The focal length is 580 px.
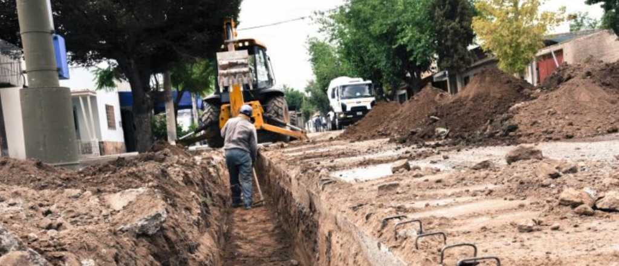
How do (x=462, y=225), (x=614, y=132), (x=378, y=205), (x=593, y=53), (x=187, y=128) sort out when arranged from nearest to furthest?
(x=462, y=225), (x=378, y=205), (x=614, y=132), (x=593, y=53), (x=187, y=128)

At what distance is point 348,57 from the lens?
3416 centimetres

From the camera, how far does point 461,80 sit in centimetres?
3388

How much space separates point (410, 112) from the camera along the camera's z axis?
52.6 feet

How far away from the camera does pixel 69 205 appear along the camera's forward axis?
4566 millimetres

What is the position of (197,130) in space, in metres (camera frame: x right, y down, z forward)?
(-3.08, -0.06, 15.88)

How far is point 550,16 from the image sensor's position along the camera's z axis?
21.6 metres

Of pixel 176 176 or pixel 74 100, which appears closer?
pixel 176 176

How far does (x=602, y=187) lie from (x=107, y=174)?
209 inches

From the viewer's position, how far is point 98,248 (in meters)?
3.46

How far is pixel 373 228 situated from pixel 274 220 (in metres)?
5.60

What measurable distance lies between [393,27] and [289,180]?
895 inches

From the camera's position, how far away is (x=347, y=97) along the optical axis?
1243 inches

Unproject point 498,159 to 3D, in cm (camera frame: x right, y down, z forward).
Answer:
(219, 31, 671)

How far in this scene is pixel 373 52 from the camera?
3145cm

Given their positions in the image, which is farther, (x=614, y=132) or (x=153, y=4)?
(x=153, y=4)

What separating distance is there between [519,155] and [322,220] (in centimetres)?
204

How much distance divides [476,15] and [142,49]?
1804cm

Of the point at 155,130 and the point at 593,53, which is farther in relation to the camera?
the point at 155,130

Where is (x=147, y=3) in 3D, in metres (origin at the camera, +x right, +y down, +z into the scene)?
(-4.41, -3.50, 15.69)

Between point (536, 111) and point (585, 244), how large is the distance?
8.12m

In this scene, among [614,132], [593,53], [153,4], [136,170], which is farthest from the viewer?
[593,53]

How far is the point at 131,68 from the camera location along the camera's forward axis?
1733 centimetres
